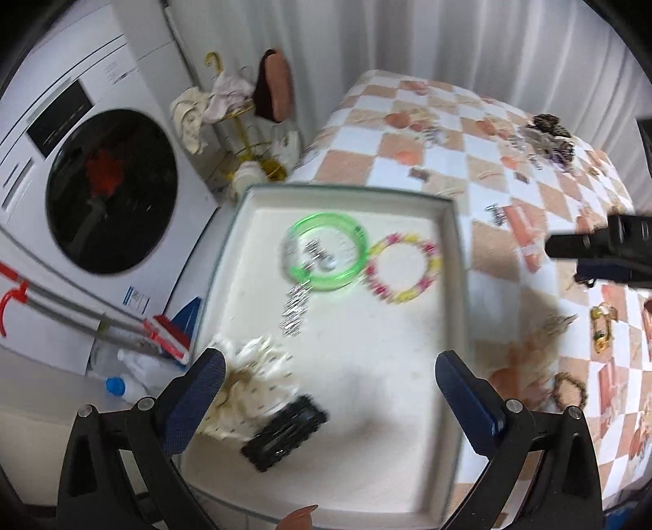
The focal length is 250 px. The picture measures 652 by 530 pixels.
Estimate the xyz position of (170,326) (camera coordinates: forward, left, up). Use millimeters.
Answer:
(730, 545, -164)

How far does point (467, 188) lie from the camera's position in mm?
268

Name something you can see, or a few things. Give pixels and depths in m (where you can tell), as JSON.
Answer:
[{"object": "gold rack", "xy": [241, 131], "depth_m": 0.793}, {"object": "green bangle", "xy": [346, 228]}, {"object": "white scrunchie", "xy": [253, 375], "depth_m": 0.176}, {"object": "black hair clip", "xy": [285, 436], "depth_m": 0.165}, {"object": "checkered table", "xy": [509, 171], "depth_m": 0.280}, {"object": "shallow white tray", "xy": [241, 228], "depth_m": 0.240}]

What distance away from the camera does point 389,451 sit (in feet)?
0.526

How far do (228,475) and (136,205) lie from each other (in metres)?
0.776

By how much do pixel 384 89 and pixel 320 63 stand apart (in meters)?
0.396

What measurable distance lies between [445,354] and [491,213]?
0.237m

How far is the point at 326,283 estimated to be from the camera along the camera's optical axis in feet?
0.690

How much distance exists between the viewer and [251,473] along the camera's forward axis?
0.516 ft

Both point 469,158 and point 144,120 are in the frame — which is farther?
point 144,120

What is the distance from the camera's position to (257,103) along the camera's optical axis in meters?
0.628

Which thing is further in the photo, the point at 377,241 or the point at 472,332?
the point at 377,241

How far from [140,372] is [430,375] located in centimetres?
77.8

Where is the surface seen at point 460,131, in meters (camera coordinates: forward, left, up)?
(0.324, -0.219, 0.245)

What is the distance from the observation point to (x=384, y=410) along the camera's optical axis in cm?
17.5

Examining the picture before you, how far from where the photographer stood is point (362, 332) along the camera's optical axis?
0.202 meters

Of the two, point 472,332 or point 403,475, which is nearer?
point 403,475

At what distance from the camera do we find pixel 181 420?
0.211 ft
